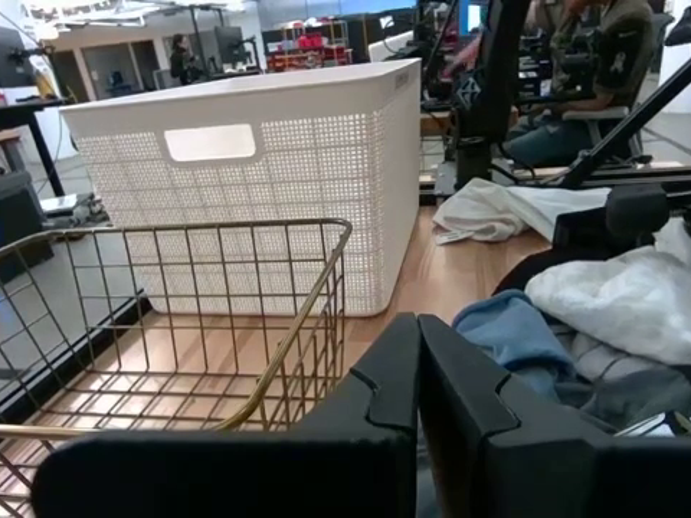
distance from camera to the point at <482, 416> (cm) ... 6.1
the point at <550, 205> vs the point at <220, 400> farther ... point at <550, 205>
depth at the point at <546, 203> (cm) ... 67.2
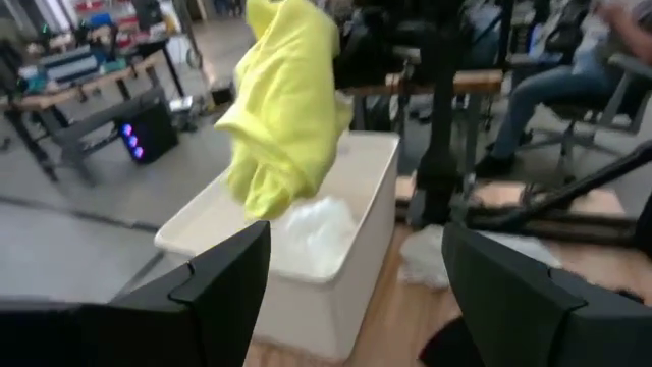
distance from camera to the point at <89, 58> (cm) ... 278.9
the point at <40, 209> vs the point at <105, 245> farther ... point at <40, 209>
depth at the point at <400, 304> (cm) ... 59.0
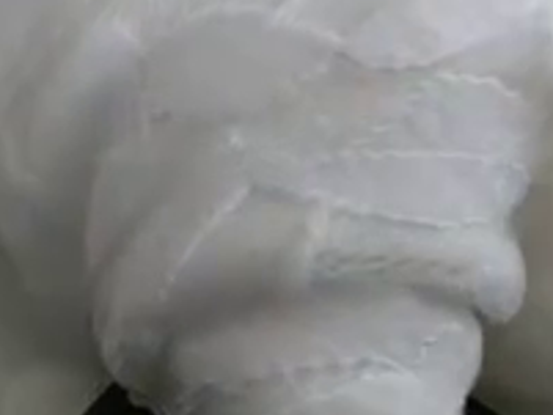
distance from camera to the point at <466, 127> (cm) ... 8.4
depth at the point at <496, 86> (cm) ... 8.6
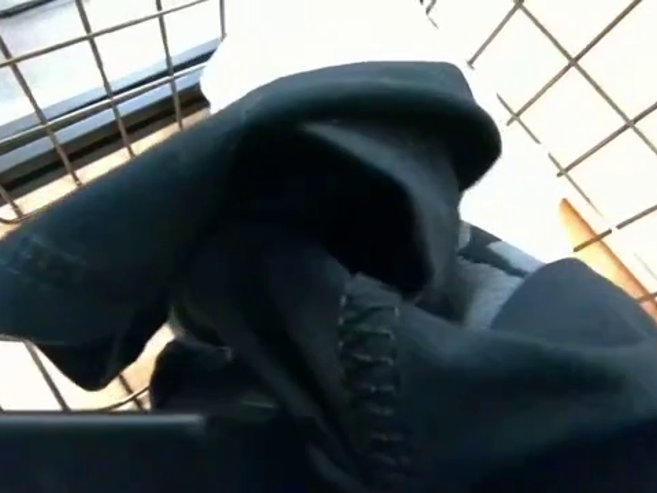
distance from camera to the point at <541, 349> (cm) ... 6.2
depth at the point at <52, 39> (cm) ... 22.4
